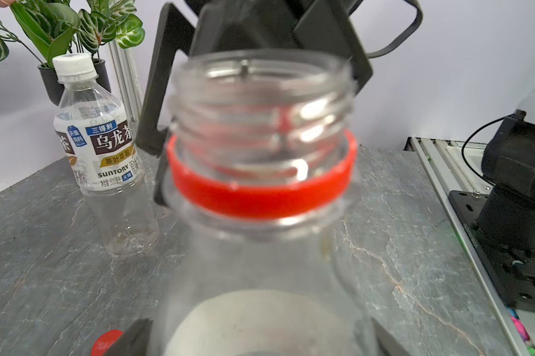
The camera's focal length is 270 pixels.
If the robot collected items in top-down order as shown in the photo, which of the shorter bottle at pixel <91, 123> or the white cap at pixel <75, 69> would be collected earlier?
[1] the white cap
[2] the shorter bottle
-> 1
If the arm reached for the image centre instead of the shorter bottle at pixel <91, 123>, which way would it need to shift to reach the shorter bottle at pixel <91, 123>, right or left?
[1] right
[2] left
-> 2
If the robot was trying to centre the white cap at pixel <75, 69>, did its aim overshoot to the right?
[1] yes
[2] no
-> 1
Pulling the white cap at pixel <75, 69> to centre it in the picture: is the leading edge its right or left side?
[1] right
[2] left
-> 1
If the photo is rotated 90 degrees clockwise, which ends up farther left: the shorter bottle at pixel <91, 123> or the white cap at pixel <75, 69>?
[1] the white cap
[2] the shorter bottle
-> 2
